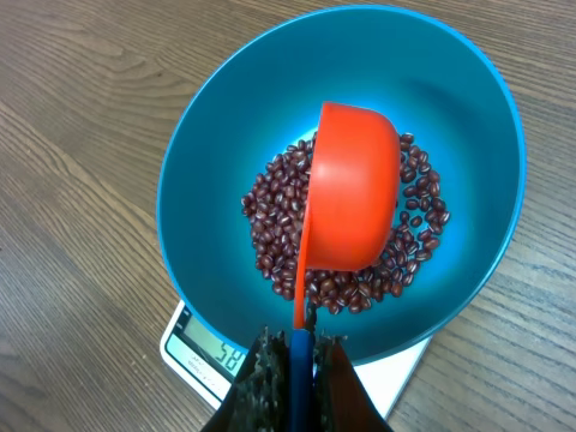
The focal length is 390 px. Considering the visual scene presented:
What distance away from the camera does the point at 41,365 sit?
339 mm

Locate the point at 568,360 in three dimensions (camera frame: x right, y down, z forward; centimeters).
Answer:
(14.9, 7.7, 19.7)

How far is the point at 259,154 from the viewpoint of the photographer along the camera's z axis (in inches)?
9.70

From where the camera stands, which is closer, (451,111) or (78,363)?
(451,111)

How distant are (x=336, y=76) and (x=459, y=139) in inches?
3.04

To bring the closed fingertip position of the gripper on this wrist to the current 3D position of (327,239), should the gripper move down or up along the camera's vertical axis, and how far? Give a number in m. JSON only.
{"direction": "up", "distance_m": 0.026}

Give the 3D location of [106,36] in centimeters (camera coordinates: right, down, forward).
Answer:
(-20.0, -19.8, 43.8)

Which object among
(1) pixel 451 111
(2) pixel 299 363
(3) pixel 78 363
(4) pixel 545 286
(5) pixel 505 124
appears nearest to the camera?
(2) pixel 299 363

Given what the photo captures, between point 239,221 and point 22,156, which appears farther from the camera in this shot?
point 22,156

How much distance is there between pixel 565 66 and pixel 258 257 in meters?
0.231

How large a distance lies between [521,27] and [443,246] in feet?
0.586

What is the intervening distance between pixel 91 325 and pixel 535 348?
0.323m

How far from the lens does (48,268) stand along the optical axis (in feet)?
1.210

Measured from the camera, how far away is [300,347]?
0.277ft

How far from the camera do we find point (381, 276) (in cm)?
20.4

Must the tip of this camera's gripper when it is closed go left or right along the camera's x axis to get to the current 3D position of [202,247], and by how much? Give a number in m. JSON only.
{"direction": "left", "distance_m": 0.051}

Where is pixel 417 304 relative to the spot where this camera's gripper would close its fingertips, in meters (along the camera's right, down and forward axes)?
(0.058, 0.009, 0.093)

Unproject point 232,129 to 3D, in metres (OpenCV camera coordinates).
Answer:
(-0.032, -0.051, 0.230)

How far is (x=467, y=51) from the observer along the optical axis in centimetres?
15.6

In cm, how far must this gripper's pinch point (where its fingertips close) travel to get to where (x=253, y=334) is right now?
8.7

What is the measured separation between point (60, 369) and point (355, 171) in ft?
1.044

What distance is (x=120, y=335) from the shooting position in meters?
0.315

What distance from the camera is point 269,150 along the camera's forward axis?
0.248 meters

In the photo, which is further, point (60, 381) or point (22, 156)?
point (22, 156)

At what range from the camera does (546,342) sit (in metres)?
0.203

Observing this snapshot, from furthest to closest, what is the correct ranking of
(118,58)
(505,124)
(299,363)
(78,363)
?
(118,58) → (78,363) → (505,124) → (299,363)

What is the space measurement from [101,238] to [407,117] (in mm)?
279
